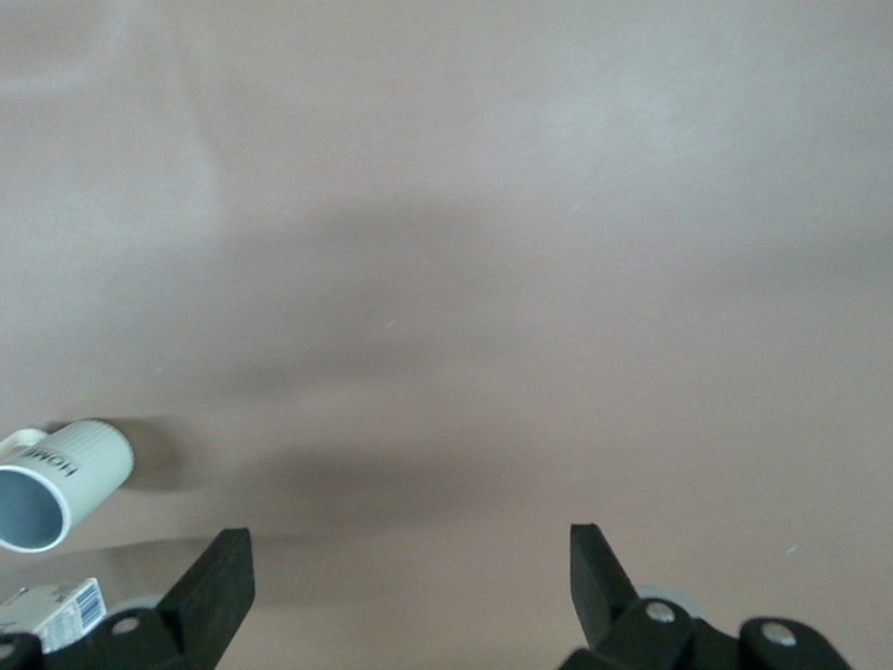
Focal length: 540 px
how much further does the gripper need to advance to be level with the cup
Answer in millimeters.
273
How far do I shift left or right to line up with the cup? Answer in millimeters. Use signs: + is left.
+311
